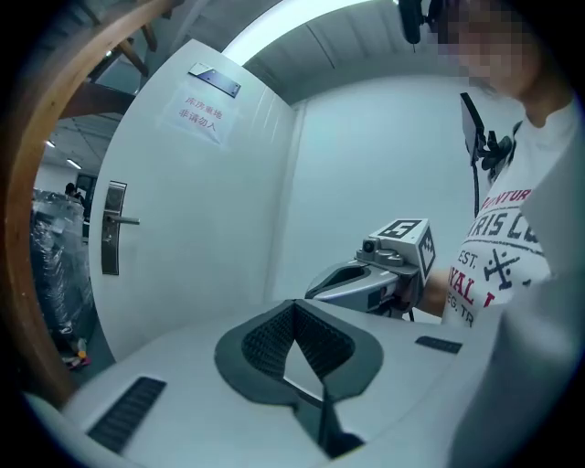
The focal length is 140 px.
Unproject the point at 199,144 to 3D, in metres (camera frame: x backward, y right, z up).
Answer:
(-0.477, -0.411, 0.394)

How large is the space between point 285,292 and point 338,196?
61.7 cm

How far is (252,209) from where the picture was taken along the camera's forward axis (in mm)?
730

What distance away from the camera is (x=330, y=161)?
0.71m

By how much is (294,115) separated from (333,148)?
0.48 meters

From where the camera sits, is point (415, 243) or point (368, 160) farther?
point (368, 160)

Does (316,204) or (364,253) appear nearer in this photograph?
(364,253)

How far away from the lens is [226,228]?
0.63 meters

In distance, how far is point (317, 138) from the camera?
765mm

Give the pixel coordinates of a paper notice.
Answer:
(203, 110)

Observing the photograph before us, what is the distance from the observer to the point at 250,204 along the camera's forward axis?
719 mm

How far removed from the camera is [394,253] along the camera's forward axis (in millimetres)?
140

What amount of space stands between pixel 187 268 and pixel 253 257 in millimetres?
349

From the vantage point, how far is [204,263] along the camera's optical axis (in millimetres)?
569

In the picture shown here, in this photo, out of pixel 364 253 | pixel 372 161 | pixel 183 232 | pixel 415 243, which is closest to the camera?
pixel 415 243

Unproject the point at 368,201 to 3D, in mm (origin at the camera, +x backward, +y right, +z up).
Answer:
(-601, 359, 156)

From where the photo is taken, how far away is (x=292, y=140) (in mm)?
856

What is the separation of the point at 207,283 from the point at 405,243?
74.2 cm
